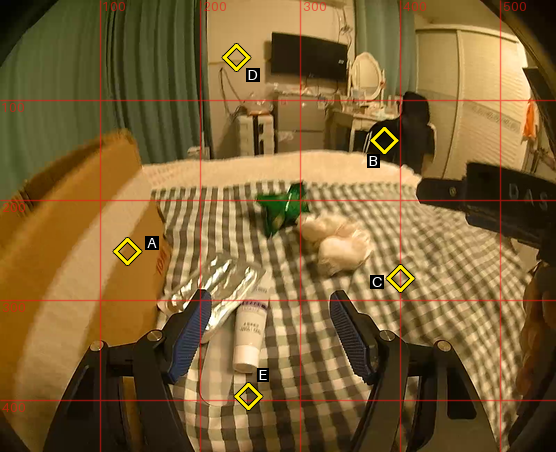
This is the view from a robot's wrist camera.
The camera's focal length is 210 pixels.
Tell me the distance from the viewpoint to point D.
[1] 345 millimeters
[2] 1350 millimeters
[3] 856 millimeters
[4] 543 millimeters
2
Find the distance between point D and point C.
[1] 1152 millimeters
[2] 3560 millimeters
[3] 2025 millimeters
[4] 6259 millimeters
3
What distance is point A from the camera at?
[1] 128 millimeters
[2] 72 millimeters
1
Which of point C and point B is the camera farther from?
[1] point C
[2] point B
2
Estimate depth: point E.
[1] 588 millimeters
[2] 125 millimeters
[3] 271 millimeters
2
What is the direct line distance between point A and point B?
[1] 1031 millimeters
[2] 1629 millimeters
2
